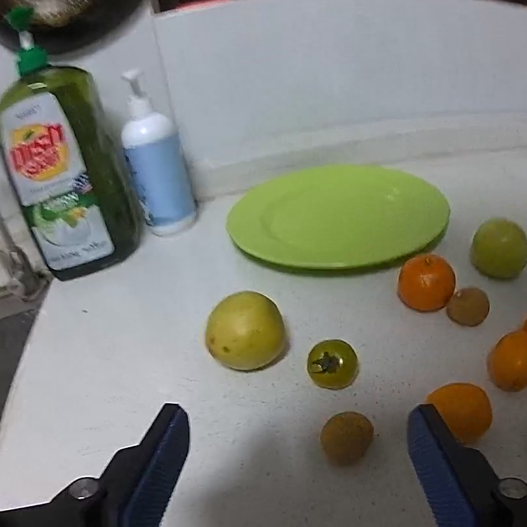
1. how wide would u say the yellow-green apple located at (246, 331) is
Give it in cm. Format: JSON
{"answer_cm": 5.0}
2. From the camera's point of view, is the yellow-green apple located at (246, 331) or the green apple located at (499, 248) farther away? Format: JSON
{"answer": "green apple"}
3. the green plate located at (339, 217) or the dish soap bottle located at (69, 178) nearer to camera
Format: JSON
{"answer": "dish soap bottle"}
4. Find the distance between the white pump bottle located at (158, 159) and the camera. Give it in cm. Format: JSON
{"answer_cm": 36.9}
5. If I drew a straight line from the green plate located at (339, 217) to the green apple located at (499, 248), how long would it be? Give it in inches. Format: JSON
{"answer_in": 6.7}
